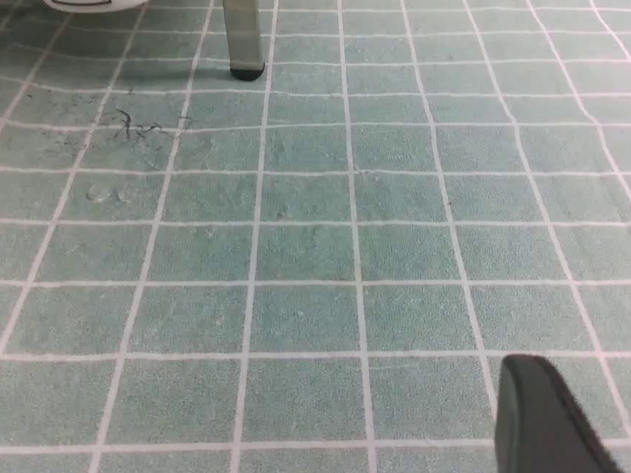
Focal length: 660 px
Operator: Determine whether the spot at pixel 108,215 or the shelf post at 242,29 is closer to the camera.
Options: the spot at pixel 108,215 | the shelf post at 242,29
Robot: the spot at pixel 108,215
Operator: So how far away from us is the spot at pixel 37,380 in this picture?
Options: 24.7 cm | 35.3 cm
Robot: 24.7 cm
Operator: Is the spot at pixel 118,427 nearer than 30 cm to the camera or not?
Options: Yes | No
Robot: Yes
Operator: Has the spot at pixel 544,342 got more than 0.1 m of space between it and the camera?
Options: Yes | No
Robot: Yes
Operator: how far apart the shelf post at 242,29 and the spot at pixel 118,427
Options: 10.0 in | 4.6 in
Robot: 10.0 in
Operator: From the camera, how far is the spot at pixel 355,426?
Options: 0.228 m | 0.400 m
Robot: 0.228 m
